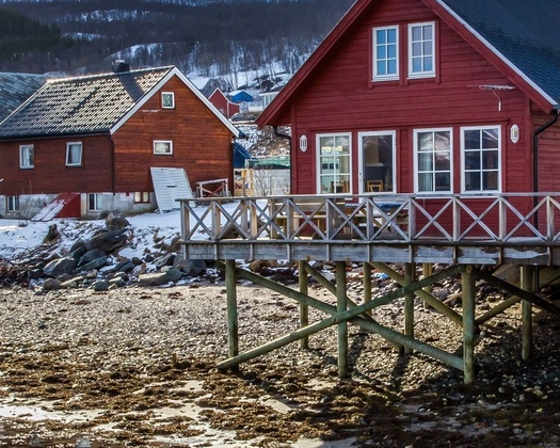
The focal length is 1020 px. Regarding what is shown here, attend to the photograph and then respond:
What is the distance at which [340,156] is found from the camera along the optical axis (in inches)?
875

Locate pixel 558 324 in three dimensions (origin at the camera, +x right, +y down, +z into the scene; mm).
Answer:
(5718, 2072, 20663)

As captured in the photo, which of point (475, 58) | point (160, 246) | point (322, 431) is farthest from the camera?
point (160, 246)

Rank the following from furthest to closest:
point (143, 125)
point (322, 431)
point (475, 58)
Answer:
point (143, 125) → point (475, 58) → point (322, 431)

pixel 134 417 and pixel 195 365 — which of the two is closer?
pixel 134 417

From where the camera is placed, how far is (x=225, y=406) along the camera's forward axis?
18.7 m

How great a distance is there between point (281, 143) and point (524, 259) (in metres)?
53.9

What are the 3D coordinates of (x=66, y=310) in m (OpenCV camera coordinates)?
(-5.60, 2.31, 27.35)

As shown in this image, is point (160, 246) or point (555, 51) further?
point (160, 246)

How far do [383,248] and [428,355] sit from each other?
2438mm

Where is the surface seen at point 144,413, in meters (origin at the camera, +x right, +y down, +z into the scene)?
(-2.43, 3.43, 18.56)

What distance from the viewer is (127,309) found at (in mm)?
26491

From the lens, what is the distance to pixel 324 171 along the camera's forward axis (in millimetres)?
22548

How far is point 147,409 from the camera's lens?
741 inches

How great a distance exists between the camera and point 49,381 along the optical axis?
21.1m

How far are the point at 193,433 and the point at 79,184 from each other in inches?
967

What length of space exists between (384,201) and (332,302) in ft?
18.4

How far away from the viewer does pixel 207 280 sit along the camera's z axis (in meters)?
29.8

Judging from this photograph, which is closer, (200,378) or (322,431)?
(322,431)

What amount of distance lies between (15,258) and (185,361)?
49.0 ft

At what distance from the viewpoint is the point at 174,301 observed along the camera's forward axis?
27.1 m

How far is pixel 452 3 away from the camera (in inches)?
818

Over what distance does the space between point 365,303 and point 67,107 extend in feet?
84.1
